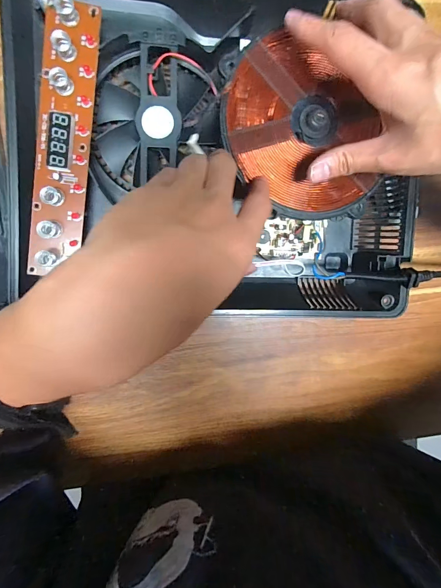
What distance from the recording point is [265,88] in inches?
9.60

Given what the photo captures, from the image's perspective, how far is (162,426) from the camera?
0.338 meters

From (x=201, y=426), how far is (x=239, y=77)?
1.098ft

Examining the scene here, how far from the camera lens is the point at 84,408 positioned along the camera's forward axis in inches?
12.67

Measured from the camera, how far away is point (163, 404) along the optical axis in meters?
0.332

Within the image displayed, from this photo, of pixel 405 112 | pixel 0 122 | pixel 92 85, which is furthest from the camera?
pixel 0 122

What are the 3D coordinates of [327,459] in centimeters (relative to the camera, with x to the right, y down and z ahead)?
(10.8, 16.8, 33.9)

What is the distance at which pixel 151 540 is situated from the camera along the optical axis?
0.784ft

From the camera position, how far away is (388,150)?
0.686 feet

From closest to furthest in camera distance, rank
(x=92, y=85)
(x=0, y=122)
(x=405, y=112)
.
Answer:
(x=405, y=112)
(x=92, y=85)
(x=0, y=122)

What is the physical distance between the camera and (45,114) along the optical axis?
0.725 ft

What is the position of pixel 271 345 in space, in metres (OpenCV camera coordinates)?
(0.054, 0.054, 0.341)

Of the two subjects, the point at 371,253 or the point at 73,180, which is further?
the point at 371,253

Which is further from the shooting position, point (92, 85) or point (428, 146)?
point (92, 85)

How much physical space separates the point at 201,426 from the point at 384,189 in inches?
12.02

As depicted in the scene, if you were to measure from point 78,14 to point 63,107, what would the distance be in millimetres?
70

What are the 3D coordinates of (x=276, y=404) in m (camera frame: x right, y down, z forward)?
(0.060, 0.120, 0.354)

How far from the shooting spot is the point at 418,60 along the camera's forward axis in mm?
180

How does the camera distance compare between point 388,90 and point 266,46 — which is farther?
point 266,46

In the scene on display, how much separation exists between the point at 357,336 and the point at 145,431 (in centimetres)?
25.1

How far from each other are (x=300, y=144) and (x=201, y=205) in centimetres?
14.5

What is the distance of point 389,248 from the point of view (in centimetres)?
30.1

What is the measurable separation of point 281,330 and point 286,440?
0.128 meters
